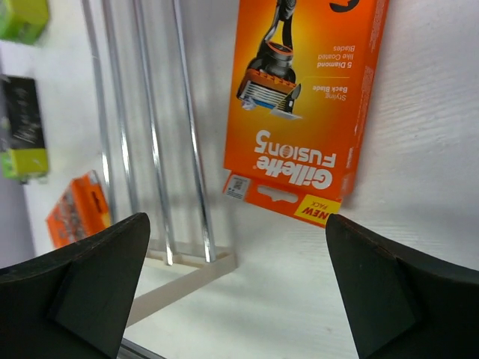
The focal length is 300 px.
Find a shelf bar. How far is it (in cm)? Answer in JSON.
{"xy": [160, 179], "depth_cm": 34.1}
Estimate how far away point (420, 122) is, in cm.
17.3
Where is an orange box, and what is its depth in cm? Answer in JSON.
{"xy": [300, 100], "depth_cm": 19.5}
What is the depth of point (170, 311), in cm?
36.4
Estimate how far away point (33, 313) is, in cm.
6.6
